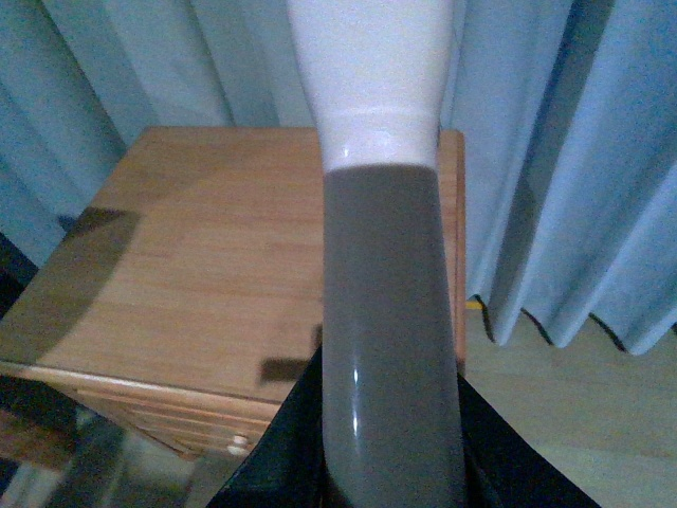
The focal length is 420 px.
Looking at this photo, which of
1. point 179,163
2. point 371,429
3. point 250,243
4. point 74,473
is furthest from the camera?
point 74,473

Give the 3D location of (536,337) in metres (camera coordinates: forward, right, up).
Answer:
(0.956, 0.454, -0.177)

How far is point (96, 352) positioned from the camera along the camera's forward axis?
41.3cm

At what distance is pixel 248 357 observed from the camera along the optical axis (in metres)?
0.392

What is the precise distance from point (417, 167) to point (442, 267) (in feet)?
0.064

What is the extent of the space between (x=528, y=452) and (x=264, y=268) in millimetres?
407

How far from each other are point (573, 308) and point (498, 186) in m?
0.289

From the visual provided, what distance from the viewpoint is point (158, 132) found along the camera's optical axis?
2.151 ft

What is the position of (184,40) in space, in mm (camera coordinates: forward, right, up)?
(528, -193, 276)

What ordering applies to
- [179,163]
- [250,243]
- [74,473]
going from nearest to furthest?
[250,243] < [179,163] < [74,473]

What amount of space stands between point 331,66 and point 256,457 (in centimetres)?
7.4

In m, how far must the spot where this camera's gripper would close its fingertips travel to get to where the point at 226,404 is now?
0.309

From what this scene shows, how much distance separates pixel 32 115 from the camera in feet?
1.934

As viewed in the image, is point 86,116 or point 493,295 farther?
point 493,295

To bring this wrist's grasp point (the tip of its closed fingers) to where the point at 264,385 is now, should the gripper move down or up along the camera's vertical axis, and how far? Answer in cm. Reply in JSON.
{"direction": "down", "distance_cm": 9.0}

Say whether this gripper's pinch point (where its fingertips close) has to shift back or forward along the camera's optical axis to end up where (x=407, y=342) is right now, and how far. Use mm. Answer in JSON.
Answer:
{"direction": "back", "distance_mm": 31}

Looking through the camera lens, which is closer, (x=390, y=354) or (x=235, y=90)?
(x=390, y=354)

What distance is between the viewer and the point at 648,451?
77.9cm

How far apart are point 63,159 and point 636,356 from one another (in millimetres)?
1156

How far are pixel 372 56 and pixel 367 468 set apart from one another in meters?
0.075

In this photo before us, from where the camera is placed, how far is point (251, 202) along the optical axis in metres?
0.530

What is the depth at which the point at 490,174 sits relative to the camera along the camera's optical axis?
630mm

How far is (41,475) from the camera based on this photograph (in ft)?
2.706

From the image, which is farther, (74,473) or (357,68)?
(74,473)

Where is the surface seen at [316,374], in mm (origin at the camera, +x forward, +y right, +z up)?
(83, -4, -23)

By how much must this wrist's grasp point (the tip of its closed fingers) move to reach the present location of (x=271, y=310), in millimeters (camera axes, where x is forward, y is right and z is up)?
(320, -74, -29)

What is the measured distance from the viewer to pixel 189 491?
76.3cm
